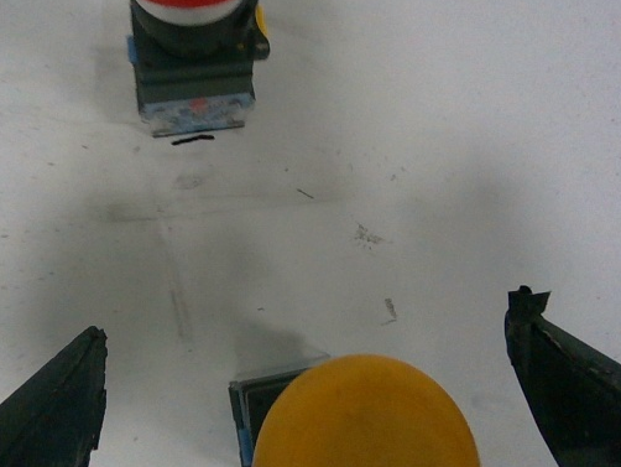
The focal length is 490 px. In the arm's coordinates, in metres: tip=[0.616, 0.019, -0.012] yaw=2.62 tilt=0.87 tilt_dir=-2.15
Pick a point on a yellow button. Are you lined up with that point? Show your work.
Yellow button: pixel (365, 436)
Where the gripper would land if lowered vertically: (258, 350)
Gap right in the image ≈ 0.010 m
Gap up in the image ≈ -0.019 m
Image right, in the arm's axes = (cos(yaw), sin(yaw)) = (cos(2.62), sin(2.62)) = (-0.867, 0.498)
Image up, in the arm's axes = (-sin(yaw), cos(yaw)) = (-0.498, -0.867)
Move = gap right · image right + gap up · image up = 0.010 · (-0.867, 0.498) + (-0.019) · (-0.498, -0.867) = (0.001, 0.021) m
Target = tip + move = (0.616, 0.019) + (0.001, 0.021) = (0.617, 0.040) m
Length of the move = √(0.001² + 0.021²) = 0.021 m
Lined up (within 0.02 m)? 0.021 ≥ 0.02, so no
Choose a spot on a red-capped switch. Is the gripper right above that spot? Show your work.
Red-capped switch: pixel (187, 1)
Where the gripper would land if lowered vertically: (258, 350)
Gap right in the image ≈ -0.024 m
Gap up in the image ≈ 0.064 m
Image right, in the arm's axes = (cos(yaw), sin(yaw)) = (cos(2.62), sin(2.62)) = (-0.867, 0.498)
Image up, in the arm's axes = (-sin(yaw), cos(yaw)) = (-0.498, -0.867)
Move = gap right · image right + gap up · image up = -0.024 · (-0.867, 0.498) + 0.064 · (-0.498, -0.867) = (-0.011, -0.067) m
Target = tip + move = (0.616, 0.019) + (-0.011, -0.067) = (0.605, -0.048) m
Length of the move = √((-0.011)² + (-0.067)²) = 0.068 m
Lined up (within 0.02 m)? 0.068 ≥ 0.02, so no
